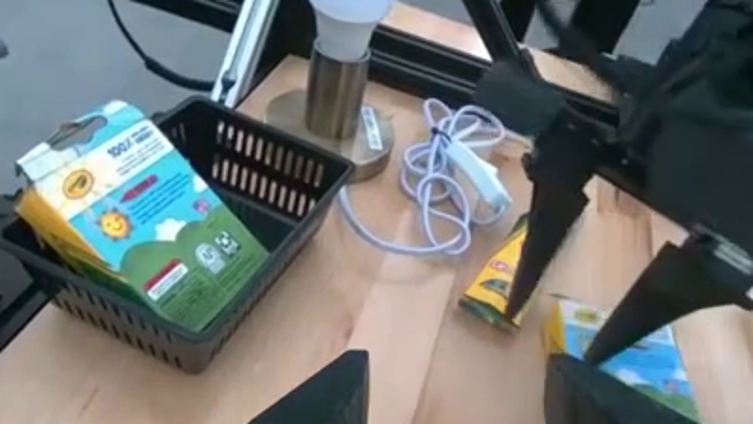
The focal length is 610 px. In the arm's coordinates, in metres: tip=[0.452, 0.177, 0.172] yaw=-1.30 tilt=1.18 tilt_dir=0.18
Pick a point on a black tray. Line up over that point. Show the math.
Black tray: pixel (275, 178)
Spot straight below the gripper: below the picture
Offset right in the picture: about -0.066 m
Offset up in the picture: about 0.247 m
Picture right, in the arm's axes = (cos(yaw), sin(yaw)) = (cos(-1.30), sin(-1.30)) = (0.267, -0.964)
Picture up, in the arm's axes = (-sin(yaw), cos(yaw)) = (0.964, 0.267)
Move = offset right * picture right + offset up * picture up = -0.066 * (0.267, -0.964) + 0.247 * (0.964, 0.267) = (0.220, 0.130) m
New position = tip + move = (0.452, 0.177) + (0.220, 0.130) = (0.672, 0.307) m
Distance to move = sqrt(0.220^2 + 0.130^2) = 0.256 m
Lined up already (within 0.02 m)? 0.256 >= 0.02, so no
